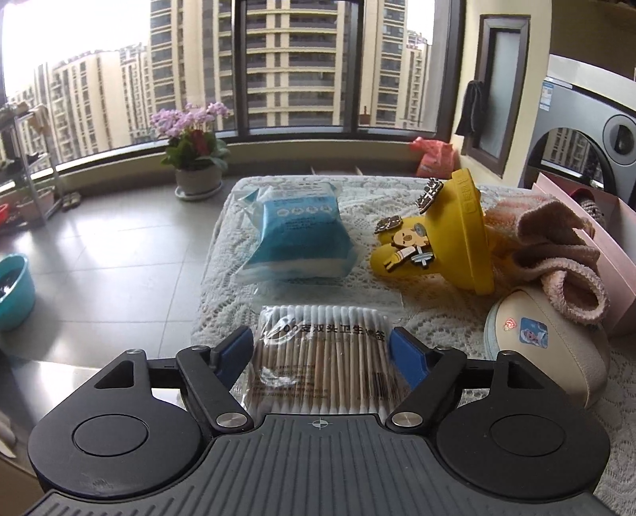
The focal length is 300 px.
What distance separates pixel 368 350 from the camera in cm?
12.8

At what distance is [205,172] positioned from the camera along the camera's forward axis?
1384mm

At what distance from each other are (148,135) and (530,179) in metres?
2.167

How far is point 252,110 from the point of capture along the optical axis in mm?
1608

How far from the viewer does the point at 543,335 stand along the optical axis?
0.128 metres

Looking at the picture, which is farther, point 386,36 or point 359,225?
point 386,36

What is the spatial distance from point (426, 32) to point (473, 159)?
0.903m

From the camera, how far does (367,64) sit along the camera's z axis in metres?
1.508

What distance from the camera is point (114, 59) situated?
118.9cm

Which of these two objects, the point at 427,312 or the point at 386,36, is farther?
the point at 386,36

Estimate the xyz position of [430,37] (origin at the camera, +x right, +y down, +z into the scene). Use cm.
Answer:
(71.9, -144.6, 141.3)

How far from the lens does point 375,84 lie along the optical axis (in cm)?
159.8

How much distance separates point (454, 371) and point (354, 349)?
55 mm

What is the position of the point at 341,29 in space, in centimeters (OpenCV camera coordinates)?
(13.0, -135.2, 133.8)

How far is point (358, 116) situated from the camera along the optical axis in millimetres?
1714

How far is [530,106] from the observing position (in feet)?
3.327

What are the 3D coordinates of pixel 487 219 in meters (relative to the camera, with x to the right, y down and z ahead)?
(0.115, -0.028, 0.179)

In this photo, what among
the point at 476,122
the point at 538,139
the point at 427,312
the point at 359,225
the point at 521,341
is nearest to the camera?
the point at 521,341

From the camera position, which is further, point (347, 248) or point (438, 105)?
point (438, 105)

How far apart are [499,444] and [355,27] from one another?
1893 mm

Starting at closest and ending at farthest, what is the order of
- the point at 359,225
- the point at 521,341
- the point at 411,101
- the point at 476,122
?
the point at 521,341 < the point at 359,225 < the point at 476,122 < the point at 411,101

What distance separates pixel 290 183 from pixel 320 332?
0.241m

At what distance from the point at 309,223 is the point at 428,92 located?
197.2cm
